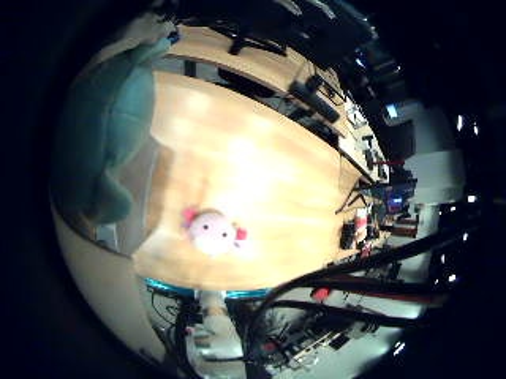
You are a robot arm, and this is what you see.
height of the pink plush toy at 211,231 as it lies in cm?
approx. 9.5 cm
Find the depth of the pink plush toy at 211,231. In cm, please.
approx. 25.4 cm
